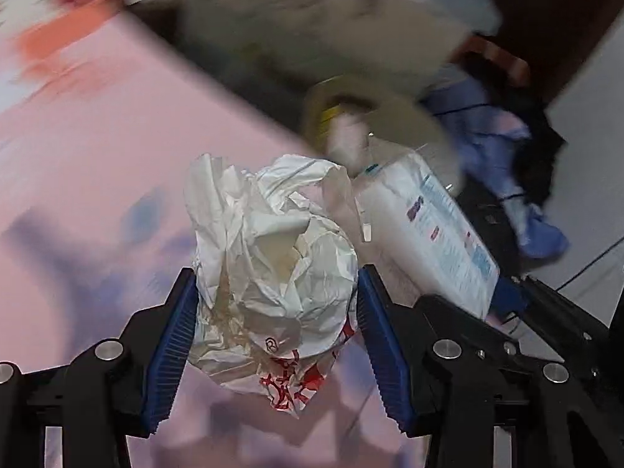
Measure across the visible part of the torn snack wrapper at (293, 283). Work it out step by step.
Physical size ~ 4.6 cm
Endpoints: (197, 286), (354, 282)
Size in pixels = sqrt((354 - 197)**2 + (286 - 282)**2) = 157 px
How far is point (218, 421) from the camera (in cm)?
18.3
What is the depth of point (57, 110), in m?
0.29
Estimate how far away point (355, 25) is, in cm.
47.7
